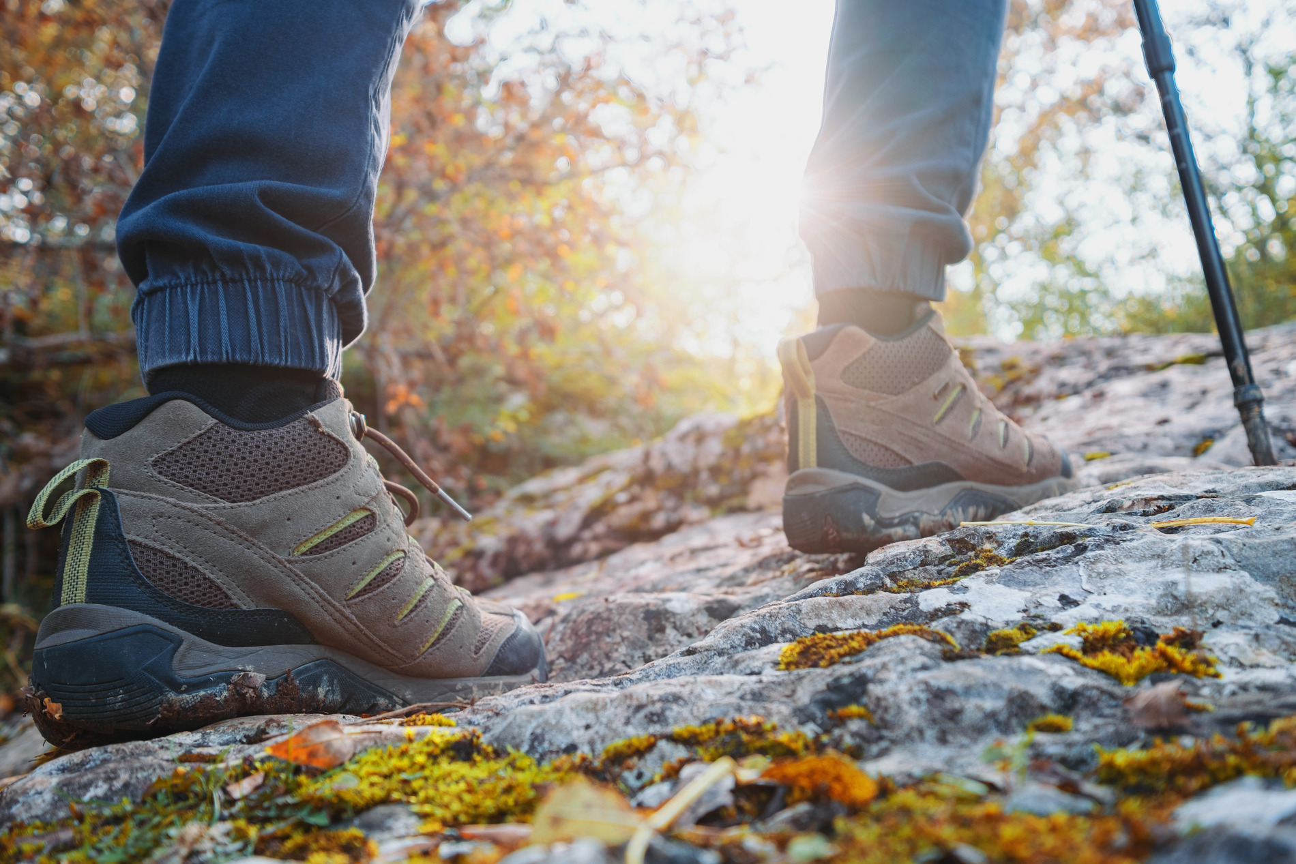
Question: Are the camera and the hiking boot at (247, 579) separated by more than 30 in?
[A] No
[B] Yes
Answer: A

Question: How far away from the viewer does the yellow heel pull loop at (79, 521) sit?
[A] 10 in
[B] 18 in
[C] 6 in
[D] 3 in
Answer: B

Question: The point at (888, 65) further away than the boot rubber sole at (205, 678)?
[A] Yes
[B] No
Answer: A

